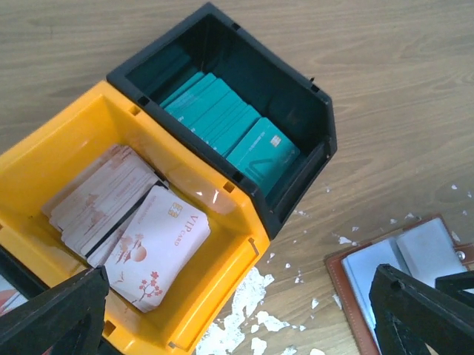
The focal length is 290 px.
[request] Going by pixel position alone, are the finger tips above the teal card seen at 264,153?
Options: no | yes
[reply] no
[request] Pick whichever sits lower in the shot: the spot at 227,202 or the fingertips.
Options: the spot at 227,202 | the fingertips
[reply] the fingertips
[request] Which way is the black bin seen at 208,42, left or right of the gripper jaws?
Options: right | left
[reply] left
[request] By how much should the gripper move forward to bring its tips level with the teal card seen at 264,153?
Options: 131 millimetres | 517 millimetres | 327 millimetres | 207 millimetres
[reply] 207 millimetres
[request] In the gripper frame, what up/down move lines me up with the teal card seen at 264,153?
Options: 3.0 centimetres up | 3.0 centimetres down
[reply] 3.0 centimetres down
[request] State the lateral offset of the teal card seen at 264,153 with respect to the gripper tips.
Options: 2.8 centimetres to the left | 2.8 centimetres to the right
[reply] 2.8 centimetres to the right
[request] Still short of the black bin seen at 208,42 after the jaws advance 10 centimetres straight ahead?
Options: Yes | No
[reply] Yes
